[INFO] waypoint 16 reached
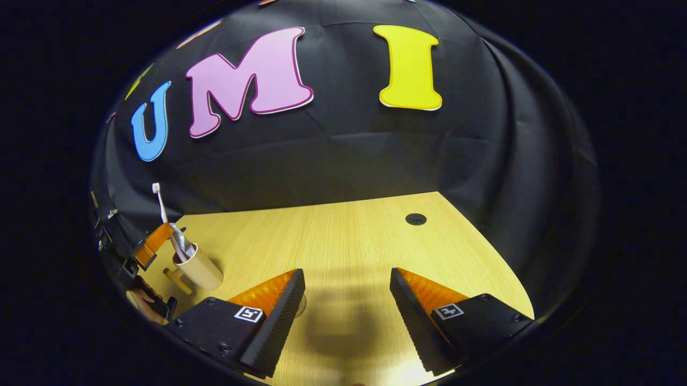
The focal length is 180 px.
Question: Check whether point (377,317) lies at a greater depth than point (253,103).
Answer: nope

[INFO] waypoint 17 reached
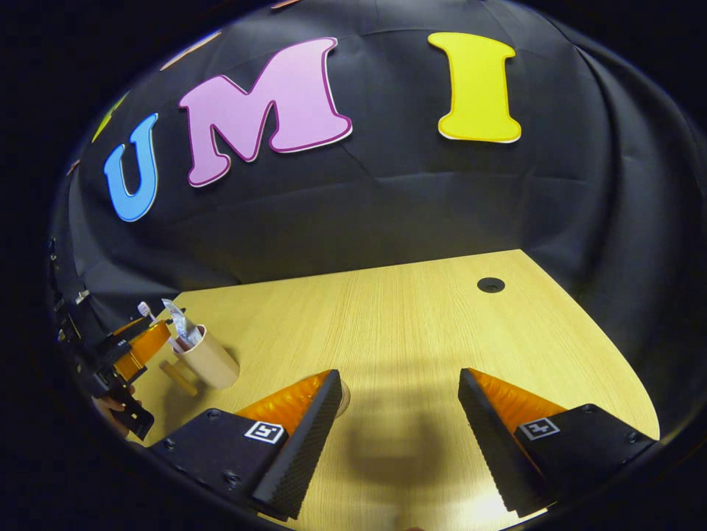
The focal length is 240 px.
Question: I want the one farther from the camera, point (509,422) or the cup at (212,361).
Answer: the cup at (212,361)

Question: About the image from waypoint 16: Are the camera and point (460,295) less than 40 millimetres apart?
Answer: nope

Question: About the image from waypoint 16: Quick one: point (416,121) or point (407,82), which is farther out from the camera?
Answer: point (416,121)

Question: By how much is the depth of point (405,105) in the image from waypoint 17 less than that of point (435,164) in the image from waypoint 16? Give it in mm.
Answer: 137 millimetres

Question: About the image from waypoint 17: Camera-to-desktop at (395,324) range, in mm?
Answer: ~372 millimetres

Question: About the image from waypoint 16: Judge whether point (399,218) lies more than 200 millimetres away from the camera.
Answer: yep

